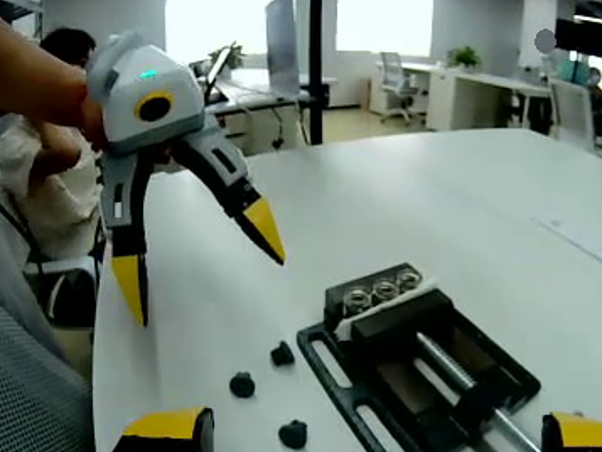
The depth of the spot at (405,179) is 0.591m.
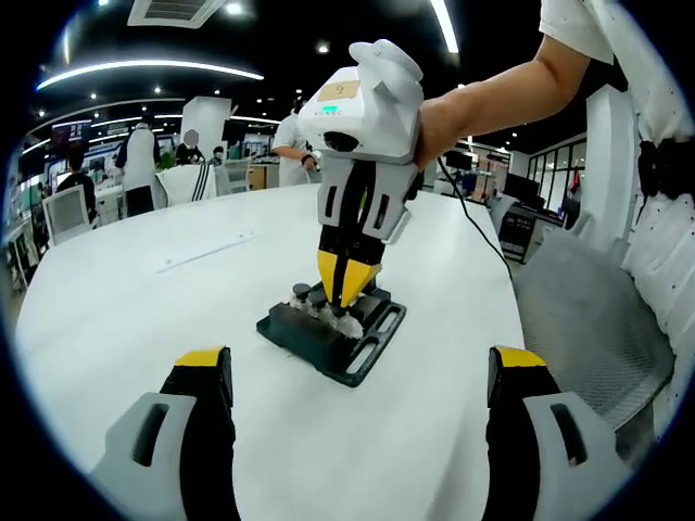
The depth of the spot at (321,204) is 0.197m.
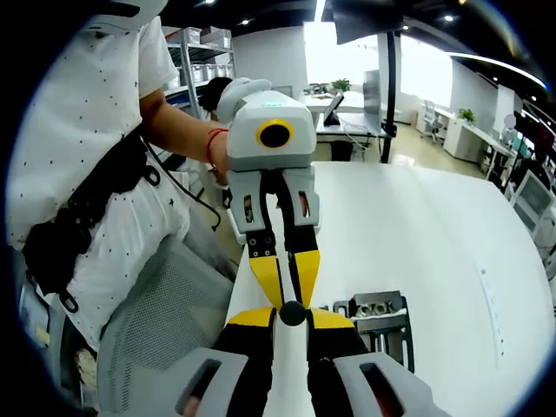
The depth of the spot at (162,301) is 0.223m.
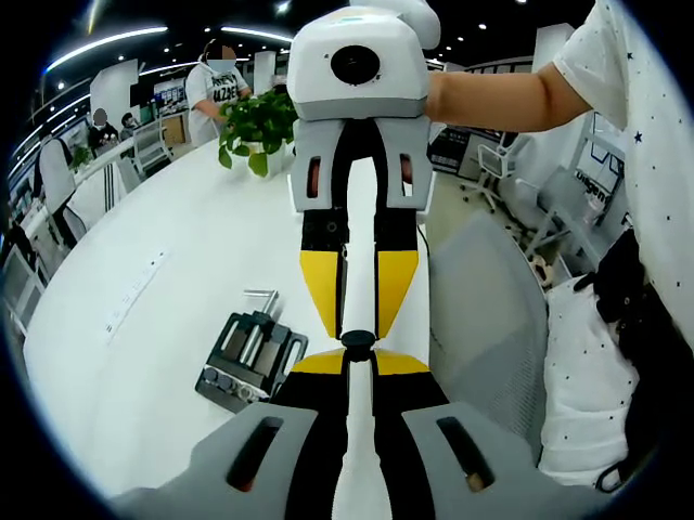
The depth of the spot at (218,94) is 1.101m.
